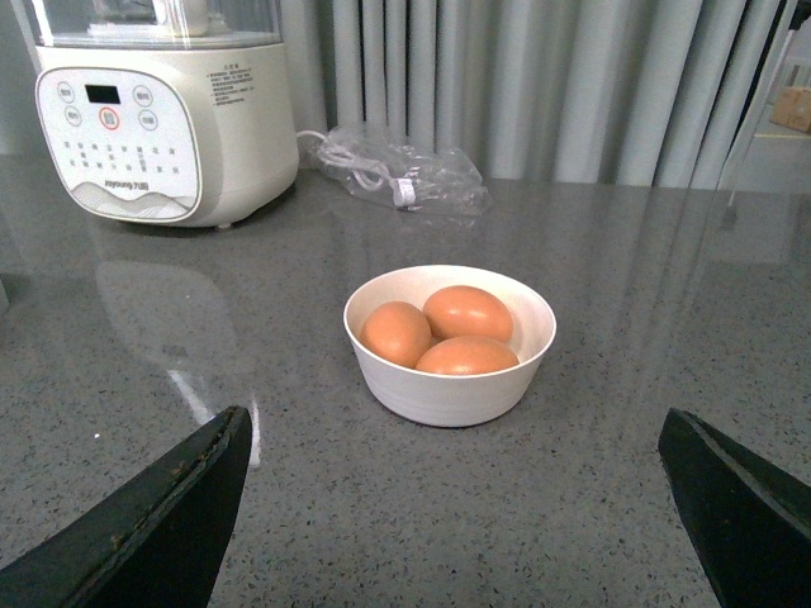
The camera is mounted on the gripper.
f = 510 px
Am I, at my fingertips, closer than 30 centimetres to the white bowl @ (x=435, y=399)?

yes

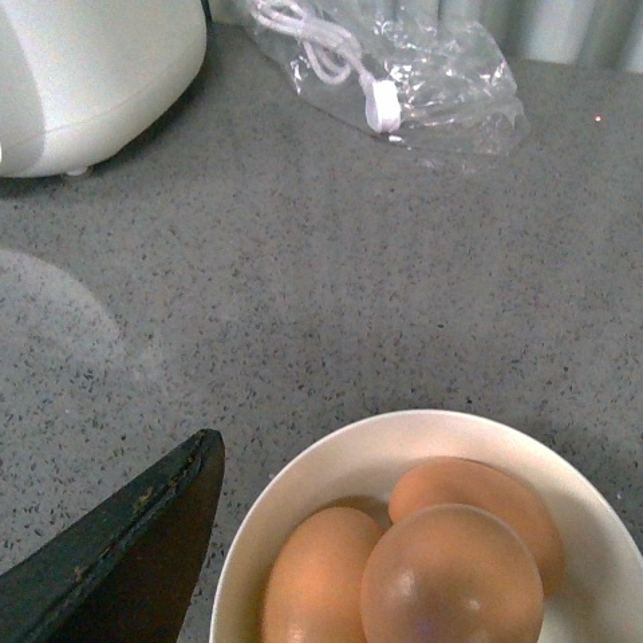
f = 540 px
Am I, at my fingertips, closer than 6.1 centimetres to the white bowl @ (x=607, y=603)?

no

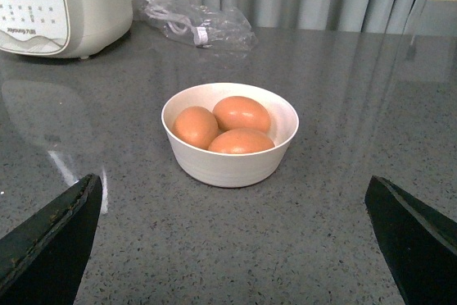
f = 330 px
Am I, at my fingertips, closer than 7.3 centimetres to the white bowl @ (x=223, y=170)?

no

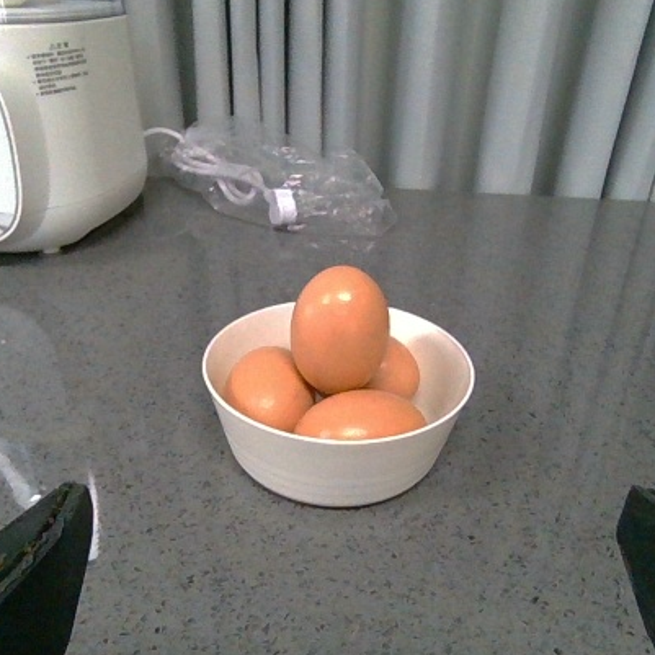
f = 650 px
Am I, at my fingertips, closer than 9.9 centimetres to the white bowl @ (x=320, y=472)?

no

